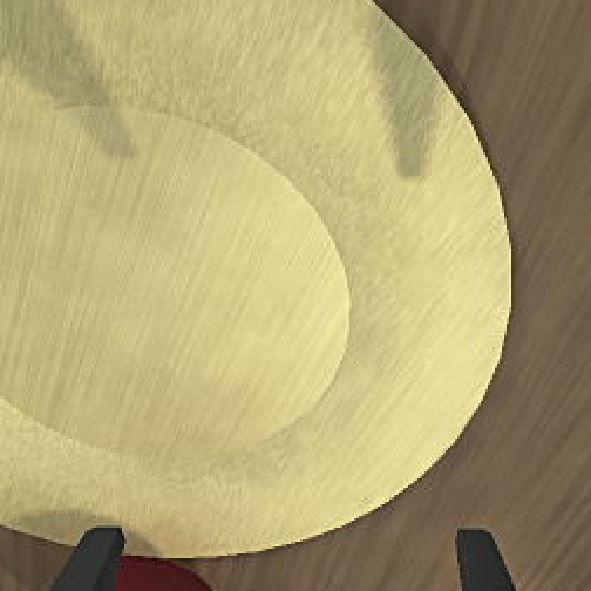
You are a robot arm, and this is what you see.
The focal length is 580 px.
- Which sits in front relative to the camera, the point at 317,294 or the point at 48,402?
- The point at 317,294.
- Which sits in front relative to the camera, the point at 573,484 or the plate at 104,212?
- The plate at 104,212.
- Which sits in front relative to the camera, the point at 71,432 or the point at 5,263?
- The point at 5,263.
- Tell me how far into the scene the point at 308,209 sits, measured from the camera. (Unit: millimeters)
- About 181 mm.
